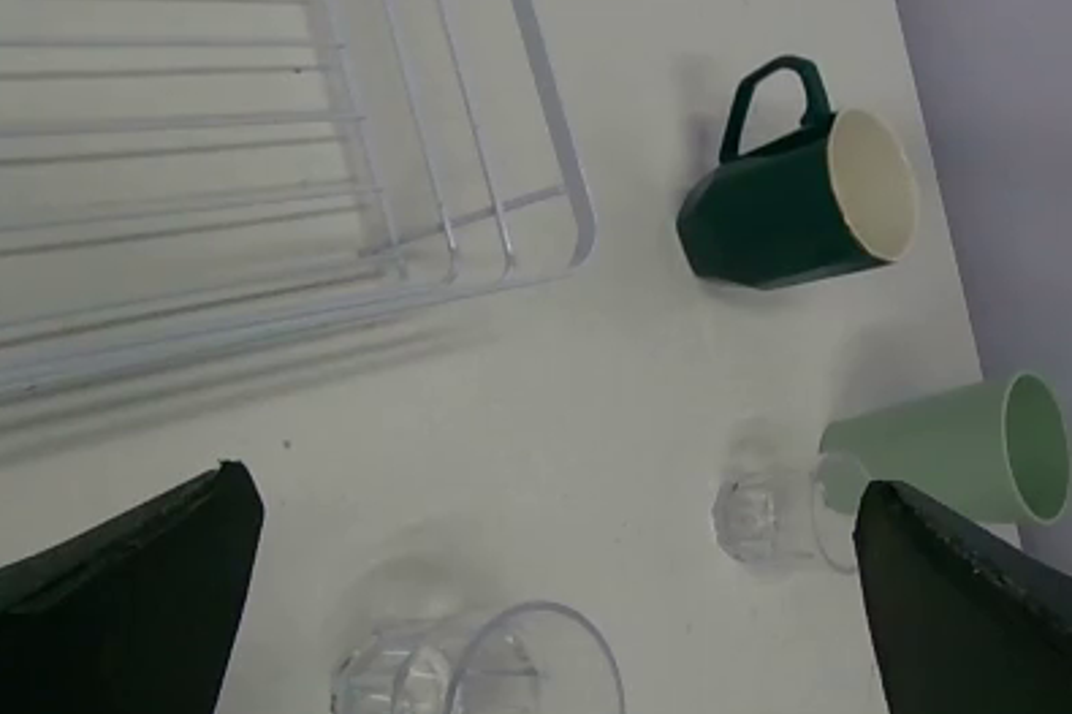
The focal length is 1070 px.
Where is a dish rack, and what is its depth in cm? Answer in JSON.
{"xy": [139, 50], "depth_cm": 39.6}
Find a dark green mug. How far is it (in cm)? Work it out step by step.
Pixel: (820, 202)
Opposite edges: (767, 287), (851, 110)
Apparent span = √((851 - 767)² + (287 - 110)²) = 196 px
Real span ≈ 10.5 cm
Depth = focal length · real span / apparent span = 1070 · 10.5 / 196 = 57.3 cm
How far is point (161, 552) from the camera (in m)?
0.118
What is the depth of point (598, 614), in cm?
51.4
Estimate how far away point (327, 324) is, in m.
0.428
